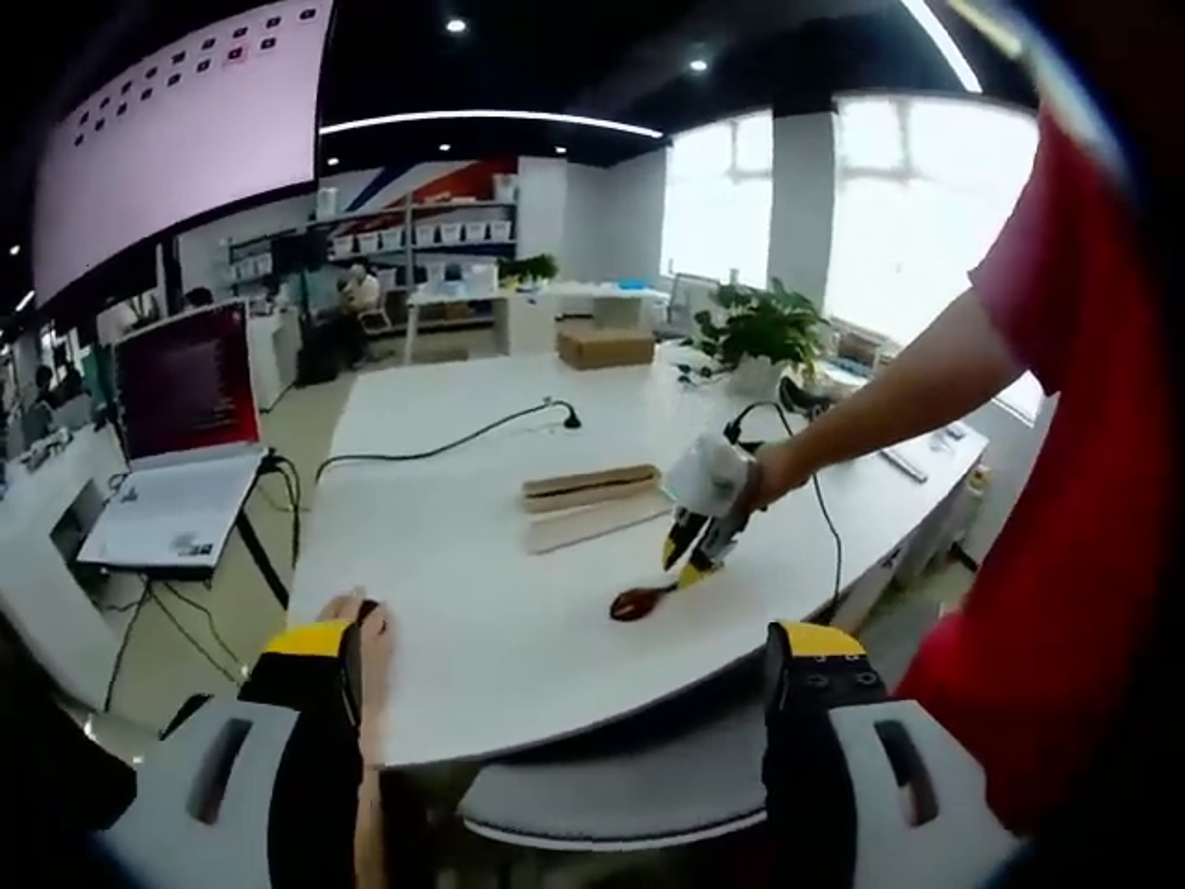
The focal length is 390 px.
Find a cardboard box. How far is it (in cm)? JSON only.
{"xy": [586, 350], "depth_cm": 120.9}
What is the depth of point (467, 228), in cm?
500.2
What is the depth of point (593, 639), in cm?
39.7
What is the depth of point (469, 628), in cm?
39.8
